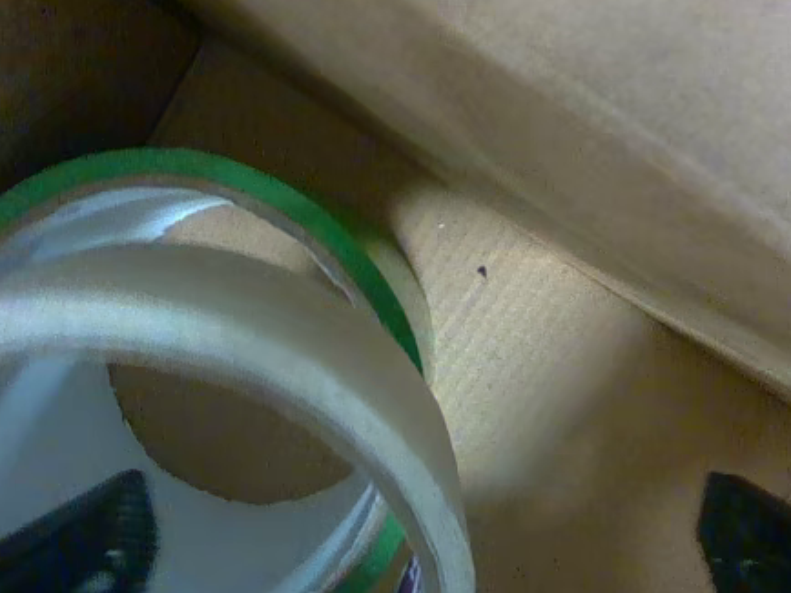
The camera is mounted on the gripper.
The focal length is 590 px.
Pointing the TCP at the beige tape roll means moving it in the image up.
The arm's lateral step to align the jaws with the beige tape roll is 1 inch to the left.
